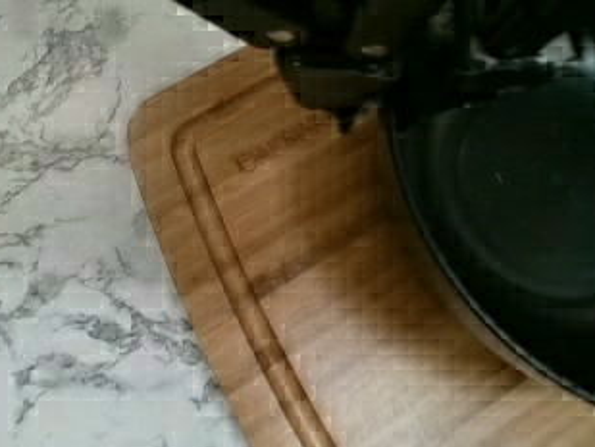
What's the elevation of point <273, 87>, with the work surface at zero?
2.0 centimeters.
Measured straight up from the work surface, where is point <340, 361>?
1.7 centimeters.
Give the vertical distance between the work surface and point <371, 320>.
1.7 centimeters.
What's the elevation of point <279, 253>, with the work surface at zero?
1.8 centimeters.
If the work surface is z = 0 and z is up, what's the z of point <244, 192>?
1.9 centimeters.
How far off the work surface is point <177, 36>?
0.0 centimeters.
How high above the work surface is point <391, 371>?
1.7 centimeters.
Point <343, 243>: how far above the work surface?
1.8 centimeters.
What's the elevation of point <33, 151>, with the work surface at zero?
0.0 centimeters.
